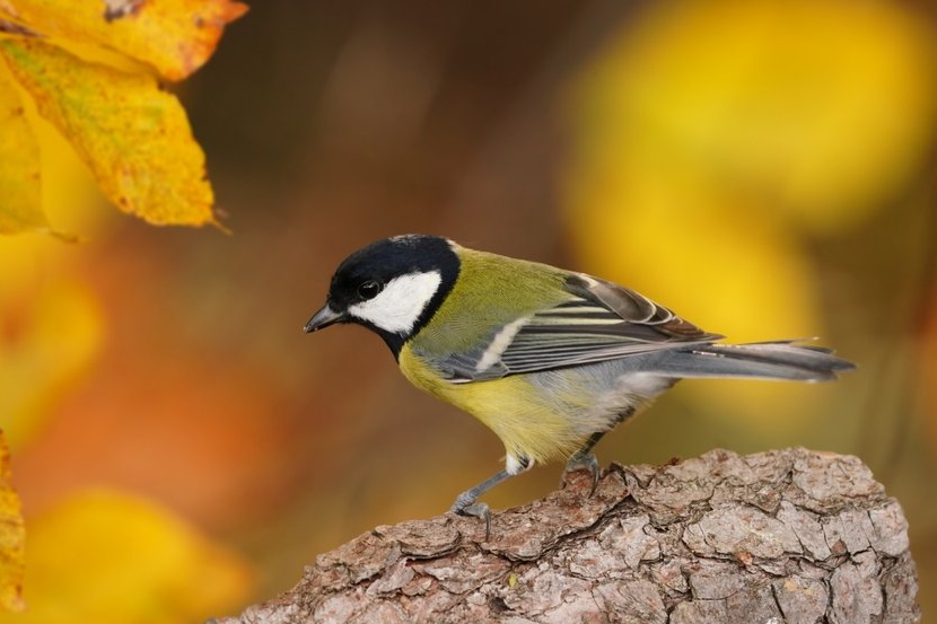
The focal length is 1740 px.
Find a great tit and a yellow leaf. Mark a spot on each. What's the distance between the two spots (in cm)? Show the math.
Great tit: pixel (535, 348), depth: about 44.6 cm
Yellow leaf: pixel (101, 589), depth: about 44.4 cm
Gap in the image plane: about 12.7 cm
Depth gap = 44.6 - 44.4 = 0.2 cm
Distance = sqrt(gap in the image plane^2 + depth gap^2) = sqrt(12.7^2 + 0.2^2) = 12.7 cm
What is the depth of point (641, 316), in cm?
44.2
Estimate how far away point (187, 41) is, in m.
0.337
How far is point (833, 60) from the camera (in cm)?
51.5
